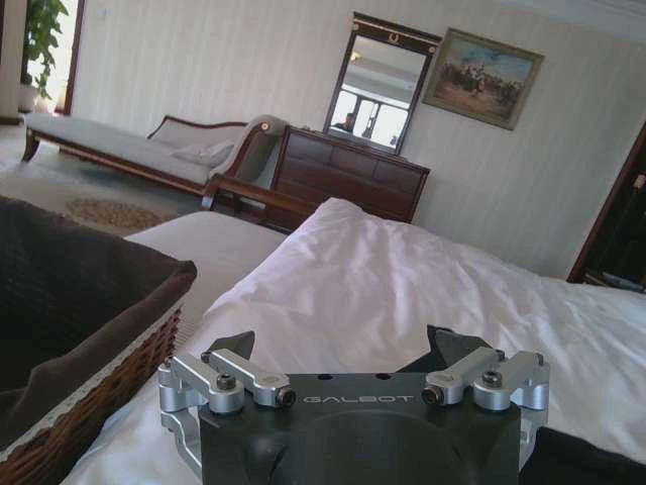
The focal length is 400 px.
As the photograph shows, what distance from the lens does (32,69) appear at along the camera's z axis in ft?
13.587

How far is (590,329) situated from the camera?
3.263ft

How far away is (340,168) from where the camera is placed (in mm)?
3033

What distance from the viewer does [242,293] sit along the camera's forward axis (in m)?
0.534

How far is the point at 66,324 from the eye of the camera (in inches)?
21.28

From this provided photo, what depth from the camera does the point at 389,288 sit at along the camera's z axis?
31.20 inches

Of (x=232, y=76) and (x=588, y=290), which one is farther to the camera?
(x=232, y=76)

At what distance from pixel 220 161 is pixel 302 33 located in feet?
4.327

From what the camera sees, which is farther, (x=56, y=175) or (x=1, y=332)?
(x=56, y=175)

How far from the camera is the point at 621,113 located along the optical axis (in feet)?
10.395

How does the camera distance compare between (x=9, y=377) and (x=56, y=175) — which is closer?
(x=9, y=377)

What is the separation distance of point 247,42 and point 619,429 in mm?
3588

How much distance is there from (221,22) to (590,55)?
9.810ft

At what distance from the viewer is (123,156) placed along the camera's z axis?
2908mm

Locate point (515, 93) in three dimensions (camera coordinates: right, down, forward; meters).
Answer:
(1.544, -1.247, 3.212)

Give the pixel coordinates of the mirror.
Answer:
(383, 86)

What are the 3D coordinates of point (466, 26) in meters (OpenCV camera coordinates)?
(1.128, -1.752, 3.146)

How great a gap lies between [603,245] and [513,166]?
38.54 inches
